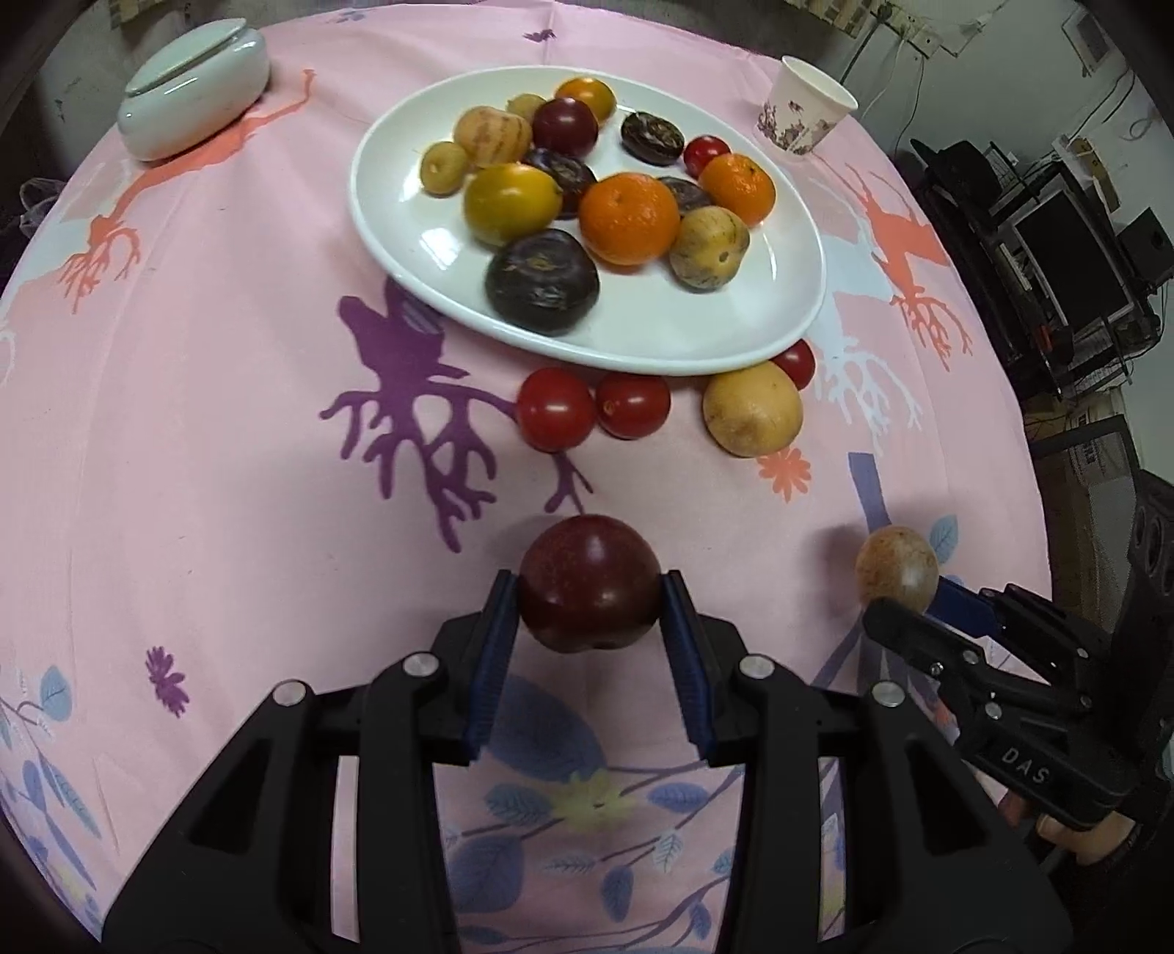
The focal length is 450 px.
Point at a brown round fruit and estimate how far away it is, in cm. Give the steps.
Position in the image: (588, 588)
Edges: (519, 584), (660, 584)
Size in the image = 660 - 519 = 141 px
True size ≈ 3.7 cm
Depth = focal length * true size / size in the image = 450 * 3.7 / 141 = 11.8 cm
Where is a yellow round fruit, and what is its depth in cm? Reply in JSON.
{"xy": [511, 200], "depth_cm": 16.0}
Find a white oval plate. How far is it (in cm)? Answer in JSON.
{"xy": [646, 323], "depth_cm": 19.4}
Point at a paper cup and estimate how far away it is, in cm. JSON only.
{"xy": [805, 107], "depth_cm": 23.8}
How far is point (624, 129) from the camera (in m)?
0.226
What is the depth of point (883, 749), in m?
0.050
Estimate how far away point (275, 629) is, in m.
0.129
